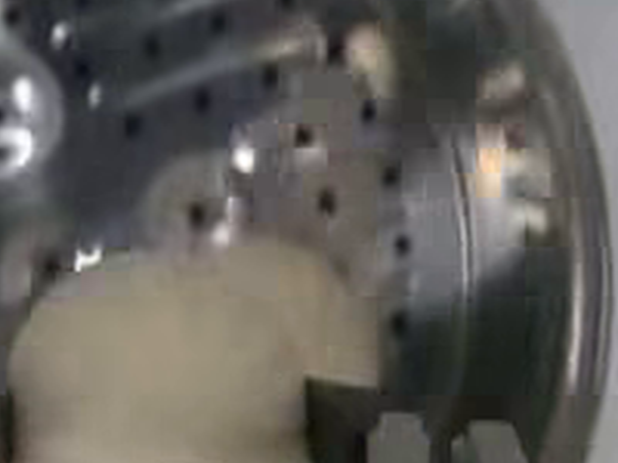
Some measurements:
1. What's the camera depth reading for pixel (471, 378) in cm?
33.6
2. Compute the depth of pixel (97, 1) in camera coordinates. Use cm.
32.3
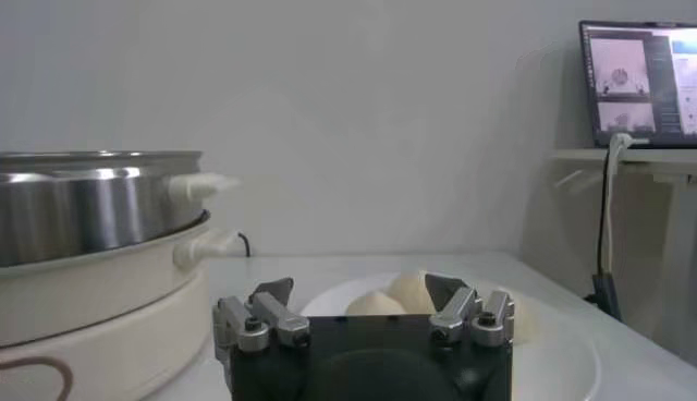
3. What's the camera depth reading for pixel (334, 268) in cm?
67.5
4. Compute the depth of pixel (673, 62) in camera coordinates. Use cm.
70.7
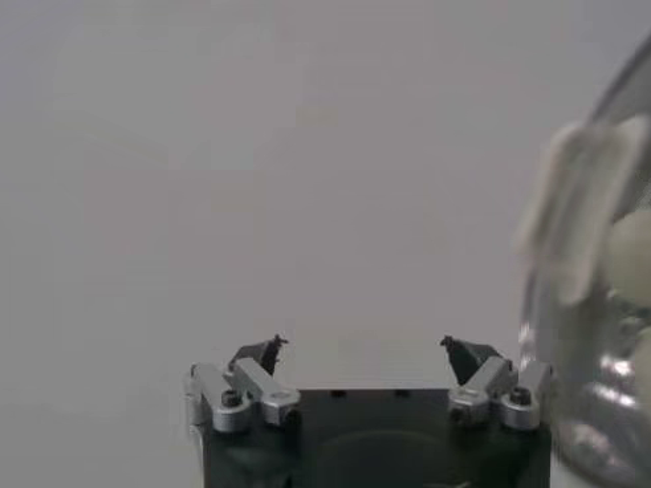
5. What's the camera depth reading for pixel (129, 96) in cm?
53.3
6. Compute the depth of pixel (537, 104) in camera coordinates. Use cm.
50.2
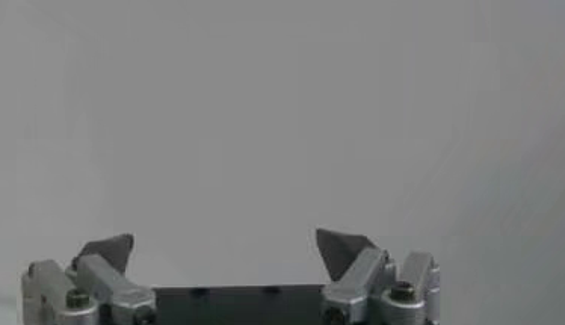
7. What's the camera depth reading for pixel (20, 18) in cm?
39.0
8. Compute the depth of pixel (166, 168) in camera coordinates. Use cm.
42.7
